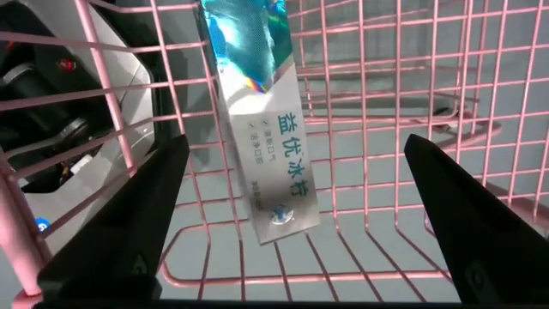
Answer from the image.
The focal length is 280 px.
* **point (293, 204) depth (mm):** 166
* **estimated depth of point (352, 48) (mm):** 733
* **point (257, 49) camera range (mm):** 147
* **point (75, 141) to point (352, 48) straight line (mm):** 704
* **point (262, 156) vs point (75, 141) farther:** point (75, 141)
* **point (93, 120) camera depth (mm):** 632
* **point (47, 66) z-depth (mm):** 554
